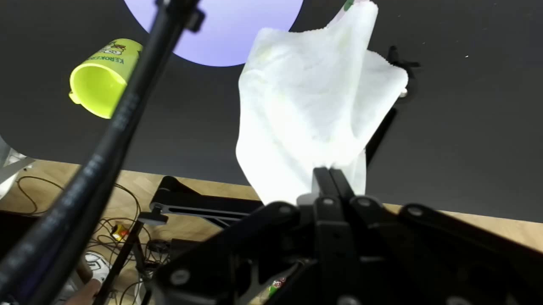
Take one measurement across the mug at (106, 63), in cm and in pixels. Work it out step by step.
True size: about 11.2 cm
Endpoints: (85, 108), (118, 39)
Apparent size = sqrt((118 - 85)^2 + (108 - 39)^2) = 76 px
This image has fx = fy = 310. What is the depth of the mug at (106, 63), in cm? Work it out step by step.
Depth = focal length * true size / apparent size = 310 * 11.2 / 76 = 45.7 cm
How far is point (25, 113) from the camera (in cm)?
58.1
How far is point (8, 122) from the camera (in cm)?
59.7
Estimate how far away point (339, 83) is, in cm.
18.2
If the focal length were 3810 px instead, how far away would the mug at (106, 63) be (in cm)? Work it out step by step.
Depth = focal length * true size / apparent size = 3810 * 11.2 / 76 = 561.5 cm
